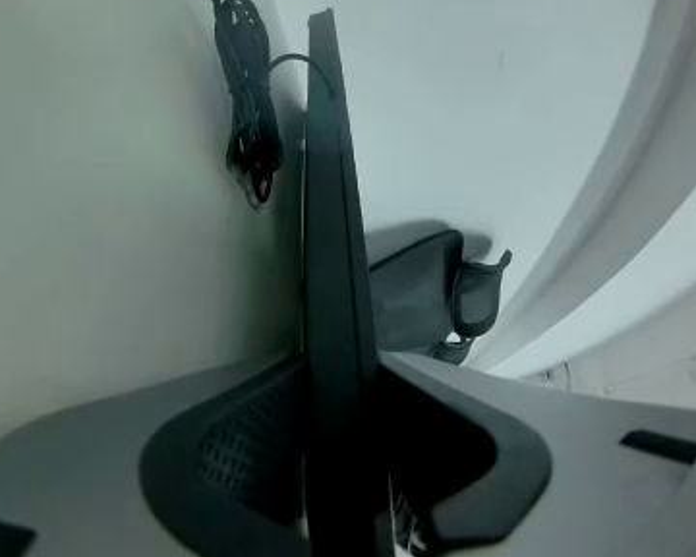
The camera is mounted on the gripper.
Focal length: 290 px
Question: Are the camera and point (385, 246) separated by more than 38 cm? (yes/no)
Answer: Yes

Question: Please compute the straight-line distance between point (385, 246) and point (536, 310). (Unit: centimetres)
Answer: Close to 101.5 cm.

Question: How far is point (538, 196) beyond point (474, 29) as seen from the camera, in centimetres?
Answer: The gap is 33.4 cm.

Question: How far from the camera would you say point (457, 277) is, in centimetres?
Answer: Looks like 78.2 cm.

